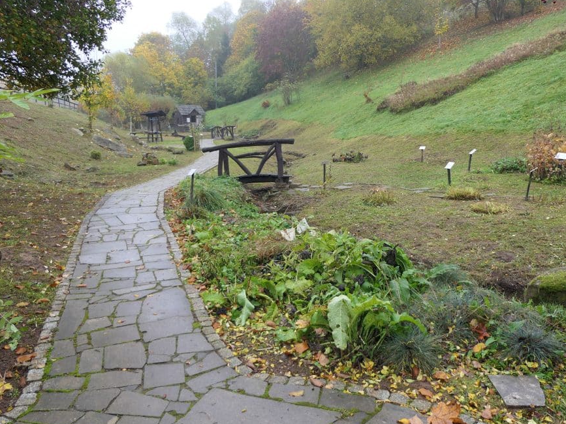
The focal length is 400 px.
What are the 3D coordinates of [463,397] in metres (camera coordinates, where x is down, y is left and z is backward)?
(1.32, -1.29, -2.75)

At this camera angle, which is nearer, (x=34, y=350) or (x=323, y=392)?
(x=323, y=392)

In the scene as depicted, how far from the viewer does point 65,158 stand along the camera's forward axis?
15.0 meters

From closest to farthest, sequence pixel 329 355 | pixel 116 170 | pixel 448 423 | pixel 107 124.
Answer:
1. pixel 448 423
2. pixel 329 355
3. pixel 116 170
4. pixel 107 124

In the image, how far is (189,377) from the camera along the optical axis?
10.1 ft

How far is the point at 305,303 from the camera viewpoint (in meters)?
4.10

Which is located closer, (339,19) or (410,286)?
(410,286)

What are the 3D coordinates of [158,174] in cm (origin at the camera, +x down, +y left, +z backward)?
(-132, 436, -1416)

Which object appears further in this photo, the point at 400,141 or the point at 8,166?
the point at 400,141

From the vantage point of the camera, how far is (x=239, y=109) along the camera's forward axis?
44.2m

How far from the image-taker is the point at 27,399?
2.83 metres

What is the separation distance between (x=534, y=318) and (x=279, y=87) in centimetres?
3397

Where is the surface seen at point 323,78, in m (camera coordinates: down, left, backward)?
(-12.66, -3.87, -37.50)

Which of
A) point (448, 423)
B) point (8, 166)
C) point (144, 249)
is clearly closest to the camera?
point (448, 423)

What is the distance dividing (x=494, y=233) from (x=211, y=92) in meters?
49.6

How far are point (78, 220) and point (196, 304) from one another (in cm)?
456

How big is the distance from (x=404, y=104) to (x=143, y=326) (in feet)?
60.4

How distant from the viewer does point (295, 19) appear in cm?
4239

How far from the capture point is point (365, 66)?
33.0 m

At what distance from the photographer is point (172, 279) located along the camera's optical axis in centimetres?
496

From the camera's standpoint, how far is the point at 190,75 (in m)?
51.0

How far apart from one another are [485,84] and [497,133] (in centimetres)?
556

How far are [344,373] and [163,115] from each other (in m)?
30.2
